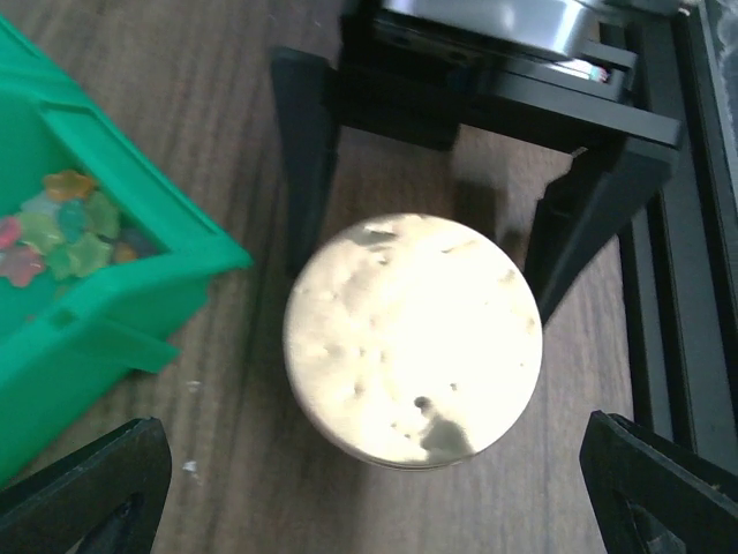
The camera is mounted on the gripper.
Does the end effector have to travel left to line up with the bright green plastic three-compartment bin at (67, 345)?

Yes

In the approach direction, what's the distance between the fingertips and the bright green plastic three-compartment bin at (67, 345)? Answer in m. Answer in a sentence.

Along the gripper's pointing direction, the bright green plastic three-compartment bin at (67, 345) lies ahead of the fingertips by 0.042 metres.

